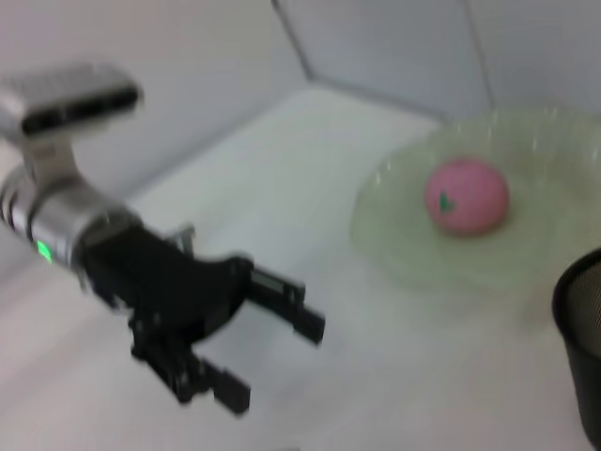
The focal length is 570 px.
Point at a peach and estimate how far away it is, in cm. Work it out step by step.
Location: (466, 195)
Endpoints: (424, 197), (509, 197)
Apparent size = 509 - 424 = 85 px
Physical size ≈ 6.7 cm
Distance = focal length × physical size / apparent size = 570 × 6.7 / 85 = 44.9 cm
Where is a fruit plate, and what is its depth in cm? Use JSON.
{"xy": [526, 258], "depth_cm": 44.2}
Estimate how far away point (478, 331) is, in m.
0.42
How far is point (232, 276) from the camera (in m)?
0.37
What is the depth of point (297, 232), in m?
0.60
